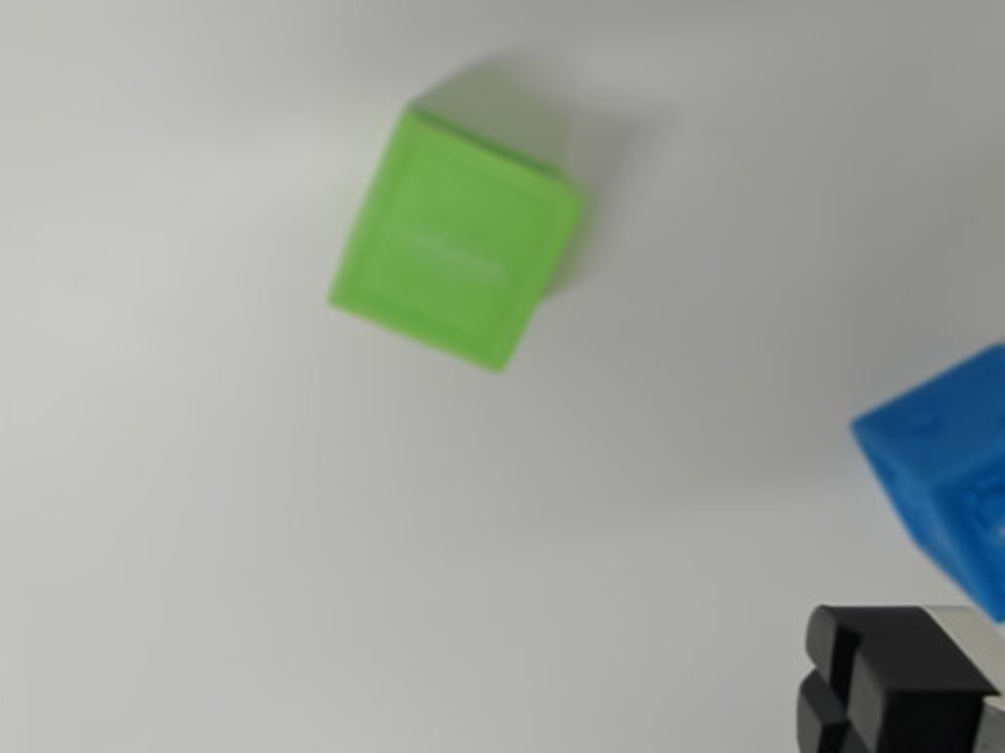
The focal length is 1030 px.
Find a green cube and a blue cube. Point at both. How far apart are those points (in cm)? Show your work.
Green cube: pixel (463, 230), depth ≈ 27.5 cm
Blue cube: pixel (959, 449), depth ≈ 30.2 cm
Gap in the image plane ≈ 15.8 cm
Depth gap = 30.2 - 27.5 = 2.7 cm
Straight-line distance = √(gap in the image plane² + depth gap²) = √(15.8² + 2.7²) = 16.0 cm
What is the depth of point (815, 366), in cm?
33.6
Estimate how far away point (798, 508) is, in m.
0.351
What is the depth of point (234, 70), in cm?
31.2
